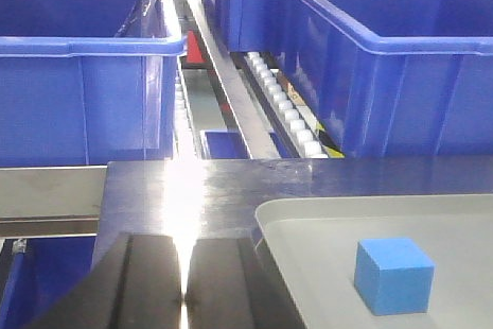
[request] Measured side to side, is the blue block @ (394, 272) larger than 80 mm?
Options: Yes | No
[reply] No
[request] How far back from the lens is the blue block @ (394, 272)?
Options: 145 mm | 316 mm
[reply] 316 mm
